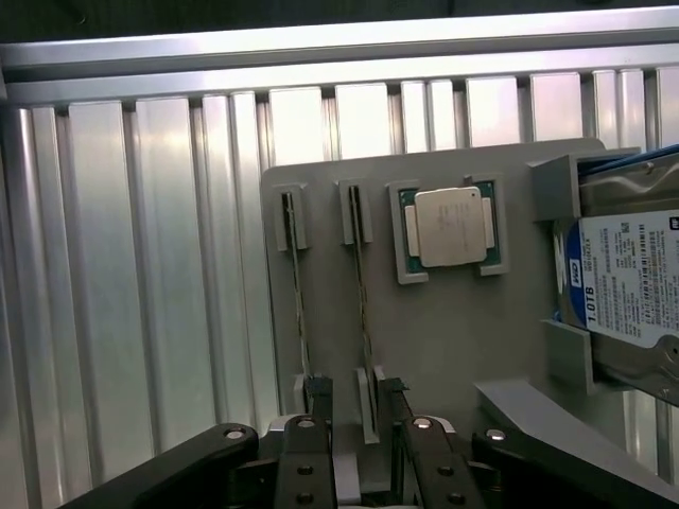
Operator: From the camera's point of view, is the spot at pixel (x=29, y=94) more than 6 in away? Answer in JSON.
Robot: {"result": true}
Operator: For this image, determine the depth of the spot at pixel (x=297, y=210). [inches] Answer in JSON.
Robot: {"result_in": 8.8}
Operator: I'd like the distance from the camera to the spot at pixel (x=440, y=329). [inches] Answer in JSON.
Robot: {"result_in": 9.8}
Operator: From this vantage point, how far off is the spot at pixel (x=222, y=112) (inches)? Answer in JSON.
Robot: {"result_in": 9.9}
